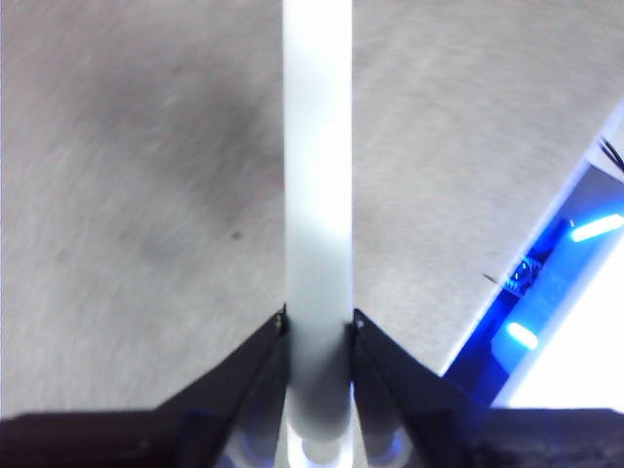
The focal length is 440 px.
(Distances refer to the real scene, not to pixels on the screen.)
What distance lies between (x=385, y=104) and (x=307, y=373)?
0.679ft

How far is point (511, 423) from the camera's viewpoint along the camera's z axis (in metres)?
0.055

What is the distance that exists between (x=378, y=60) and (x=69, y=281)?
251 mm

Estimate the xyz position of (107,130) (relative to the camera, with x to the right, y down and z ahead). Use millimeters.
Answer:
(-145, -72, 305)

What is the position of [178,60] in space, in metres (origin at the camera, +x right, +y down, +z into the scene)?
(-0.095, -0.118, 0.302)

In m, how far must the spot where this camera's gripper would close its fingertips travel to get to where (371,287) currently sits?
0.144

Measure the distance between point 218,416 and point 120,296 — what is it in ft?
0.822

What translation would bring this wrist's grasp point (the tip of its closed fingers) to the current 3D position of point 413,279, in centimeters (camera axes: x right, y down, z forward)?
(5.8, 0.0, 13.7)

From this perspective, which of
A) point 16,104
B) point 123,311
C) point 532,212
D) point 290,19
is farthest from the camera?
point 16,104

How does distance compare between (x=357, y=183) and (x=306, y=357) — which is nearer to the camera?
(x=306, y=357)

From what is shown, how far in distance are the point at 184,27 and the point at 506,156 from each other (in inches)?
8.97

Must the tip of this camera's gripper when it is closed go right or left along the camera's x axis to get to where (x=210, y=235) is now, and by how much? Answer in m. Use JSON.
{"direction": "left", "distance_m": 0.071}

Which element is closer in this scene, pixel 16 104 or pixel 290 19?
pixel 290 19

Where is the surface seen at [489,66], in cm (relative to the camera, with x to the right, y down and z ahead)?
(10.5, -10.3, 27.3)

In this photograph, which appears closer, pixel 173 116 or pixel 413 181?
pixel 413 181

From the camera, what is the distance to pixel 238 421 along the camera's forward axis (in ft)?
0.259

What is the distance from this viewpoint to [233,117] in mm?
293

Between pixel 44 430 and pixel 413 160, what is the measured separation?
9.81 inches

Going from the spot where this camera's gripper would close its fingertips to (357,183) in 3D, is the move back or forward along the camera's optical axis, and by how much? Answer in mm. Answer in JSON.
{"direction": "forward", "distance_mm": 146}

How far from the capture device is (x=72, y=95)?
1.023 ft

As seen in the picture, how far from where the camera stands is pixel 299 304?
0.115 m

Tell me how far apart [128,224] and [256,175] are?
9.4 cm

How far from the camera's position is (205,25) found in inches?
11.88

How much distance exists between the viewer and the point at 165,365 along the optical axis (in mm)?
286

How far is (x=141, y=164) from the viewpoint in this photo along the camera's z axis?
0.299m

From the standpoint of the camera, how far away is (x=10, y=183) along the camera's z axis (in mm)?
313

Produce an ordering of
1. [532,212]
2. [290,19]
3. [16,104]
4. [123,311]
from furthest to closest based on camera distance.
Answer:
[16,104] > [123,311] > [532,212] > [290,19]
